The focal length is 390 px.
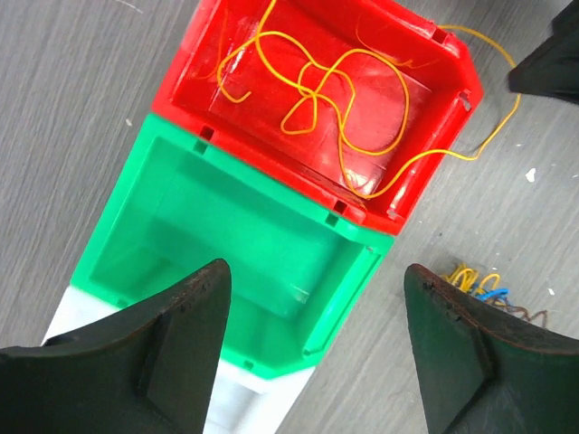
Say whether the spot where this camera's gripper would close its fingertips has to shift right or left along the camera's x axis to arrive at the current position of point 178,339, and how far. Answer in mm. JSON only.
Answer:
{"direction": "left", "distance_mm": 37}

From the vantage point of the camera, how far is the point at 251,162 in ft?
0.76

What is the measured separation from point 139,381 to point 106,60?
0.944ft

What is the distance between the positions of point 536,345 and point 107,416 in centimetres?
7.2

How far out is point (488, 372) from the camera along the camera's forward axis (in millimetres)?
70

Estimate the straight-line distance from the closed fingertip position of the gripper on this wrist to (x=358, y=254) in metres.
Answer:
0.13

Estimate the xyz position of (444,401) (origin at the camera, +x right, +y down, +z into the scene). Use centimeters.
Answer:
(3.9, 4.6, 9.4)

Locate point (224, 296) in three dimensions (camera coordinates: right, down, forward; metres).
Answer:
(-0.022, 0.028, 0.140)

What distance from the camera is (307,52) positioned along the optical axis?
0.946ft

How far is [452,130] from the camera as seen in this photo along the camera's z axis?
0.25m

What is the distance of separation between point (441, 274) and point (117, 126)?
0.942 ft

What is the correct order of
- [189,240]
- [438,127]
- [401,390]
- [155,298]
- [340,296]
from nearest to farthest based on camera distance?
[155,298] → [438,127] → [340,296] → [189,240] → [401,390]

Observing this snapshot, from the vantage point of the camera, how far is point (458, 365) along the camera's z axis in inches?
3.32

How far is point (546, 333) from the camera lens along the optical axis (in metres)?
0.07

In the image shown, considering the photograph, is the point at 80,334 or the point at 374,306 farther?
the point at 374,306

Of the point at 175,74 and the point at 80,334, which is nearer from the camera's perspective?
the point at 80,334

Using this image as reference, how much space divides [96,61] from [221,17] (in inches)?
4.94

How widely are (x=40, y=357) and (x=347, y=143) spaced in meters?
0.27

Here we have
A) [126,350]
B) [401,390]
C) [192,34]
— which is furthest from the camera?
[401,390]

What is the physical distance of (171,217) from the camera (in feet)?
1.05

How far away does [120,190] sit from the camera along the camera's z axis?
242 millimetres

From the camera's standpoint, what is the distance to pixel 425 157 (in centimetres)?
25.7

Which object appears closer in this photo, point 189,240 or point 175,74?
point 175,74

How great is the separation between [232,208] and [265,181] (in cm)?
8.9

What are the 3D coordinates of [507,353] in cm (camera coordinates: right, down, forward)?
(3.6, 2.3, 6.2)

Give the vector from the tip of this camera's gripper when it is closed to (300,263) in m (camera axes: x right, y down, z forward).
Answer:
(0.000, 0.020, 0.176)

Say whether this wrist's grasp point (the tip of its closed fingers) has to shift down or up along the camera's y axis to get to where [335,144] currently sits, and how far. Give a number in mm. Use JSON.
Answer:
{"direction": "up", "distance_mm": 75}
